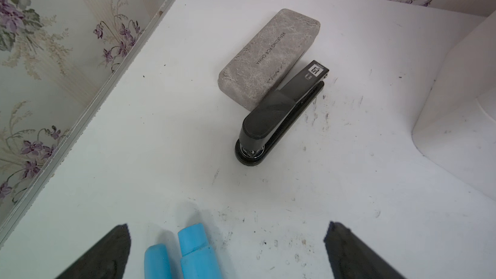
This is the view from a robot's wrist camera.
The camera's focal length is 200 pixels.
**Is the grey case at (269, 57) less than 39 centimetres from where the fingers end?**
yep

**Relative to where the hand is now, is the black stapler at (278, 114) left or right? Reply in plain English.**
Relative to the end effector, the black stapler at (278, 114) falls on the right.

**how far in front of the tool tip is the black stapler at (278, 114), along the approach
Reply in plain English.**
The black stapler at (278, 114) lies ahead of the gripper tips, along the gripper axis, by 0.122 metres.

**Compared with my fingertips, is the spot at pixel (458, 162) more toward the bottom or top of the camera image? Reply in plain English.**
The spot at pixel (458, 162) is closer to the top edge than the fingertips.

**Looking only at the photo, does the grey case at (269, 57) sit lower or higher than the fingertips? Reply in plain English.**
In the photo, the grey case at (269, 57) appears higher than the fingertips.

